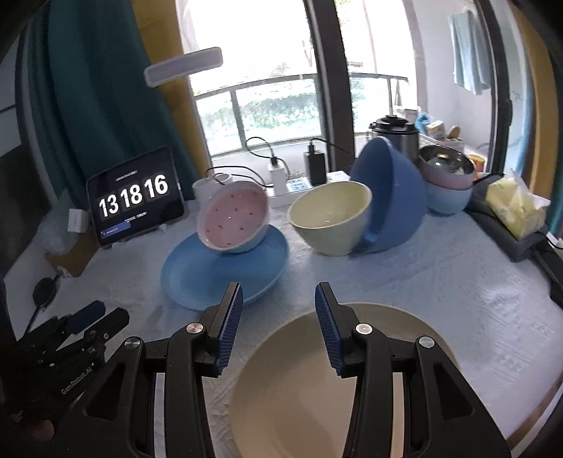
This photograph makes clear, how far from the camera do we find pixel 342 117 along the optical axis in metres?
0.499

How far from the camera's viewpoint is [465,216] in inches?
11.70

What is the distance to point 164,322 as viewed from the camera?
9.39 inches

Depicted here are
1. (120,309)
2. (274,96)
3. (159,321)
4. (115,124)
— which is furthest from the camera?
(274,96)

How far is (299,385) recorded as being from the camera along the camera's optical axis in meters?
0.162

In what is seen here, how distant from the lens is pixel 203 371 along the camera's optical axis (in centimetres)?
6.3

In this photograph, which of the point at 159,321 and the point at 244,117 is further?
the point at 244,117

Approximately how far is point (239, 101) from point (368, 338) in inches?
79.80

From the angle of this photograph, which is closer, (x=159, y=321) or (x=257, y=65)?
(x=159, y=321)

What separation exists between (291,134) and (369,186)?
5.758 feet

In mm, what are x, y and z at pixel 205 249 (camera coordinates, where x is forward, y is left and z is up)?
(353, 124, -34)

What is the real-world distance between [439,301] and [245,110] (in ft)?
6.491

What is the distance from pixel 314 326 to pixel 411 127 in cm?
31.9

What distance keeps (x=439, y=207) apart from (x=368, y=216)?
0.183 metres

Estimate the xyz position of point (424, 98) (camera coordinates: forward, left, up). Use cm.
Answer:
(148.4, -145.4, 130.9)

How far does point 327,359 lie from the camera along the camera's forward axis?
0.179 meters

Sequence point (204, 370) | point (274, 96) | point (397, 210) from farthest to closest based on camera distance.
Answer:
point (274, 96) → point (397, 210) → point (204, 370)

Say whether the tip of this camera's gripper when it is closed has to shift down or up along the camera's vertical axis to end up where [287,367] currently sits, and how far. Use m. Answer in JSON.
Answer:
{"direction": "down", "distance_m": 0.093}

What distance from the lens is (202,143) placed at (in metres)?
0.446

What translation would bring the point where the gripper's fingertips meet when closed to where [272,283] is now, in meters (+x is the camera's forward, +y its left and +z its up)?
(0.113, 0.008, -0.025)

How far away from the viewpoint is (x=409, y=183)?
20.2 centimetres

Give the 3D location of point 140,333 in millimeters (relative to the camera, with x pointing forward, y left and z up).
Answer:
(222, 185, -139)

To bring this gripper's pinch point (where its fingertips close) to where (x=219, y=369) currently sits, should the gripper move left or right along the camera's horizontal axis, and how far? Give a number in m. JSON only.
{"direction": "left", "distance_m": 0.022}

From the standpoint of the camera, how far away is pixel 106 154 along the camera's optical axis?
15.40 inches

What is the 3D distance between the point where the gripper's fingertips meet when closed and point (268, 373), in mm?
101

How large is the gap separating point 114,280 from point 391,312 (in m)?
0.438

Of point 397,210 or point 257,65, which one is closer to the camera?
point 397,210
